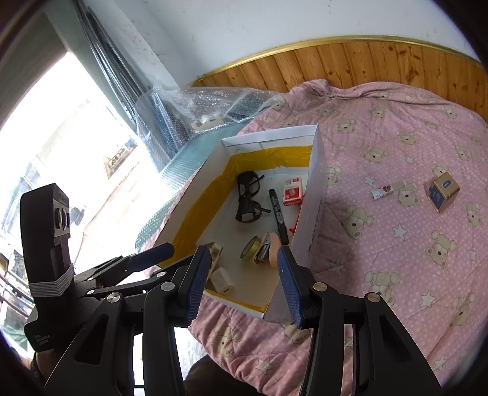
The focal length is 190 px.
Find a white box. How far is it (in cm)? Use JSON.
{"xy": [202, 217], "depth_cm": 37.9}
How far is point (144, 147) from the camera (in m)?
0.91
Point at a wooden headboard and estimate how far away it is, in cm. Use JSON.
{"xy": [349, 61], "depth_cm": 40.4}
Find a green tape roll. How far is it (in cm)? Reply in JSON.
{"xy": [251, 248], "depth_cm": 30.3}
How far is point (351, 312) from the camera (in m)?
0.06
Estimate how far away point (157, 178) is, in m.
0.80
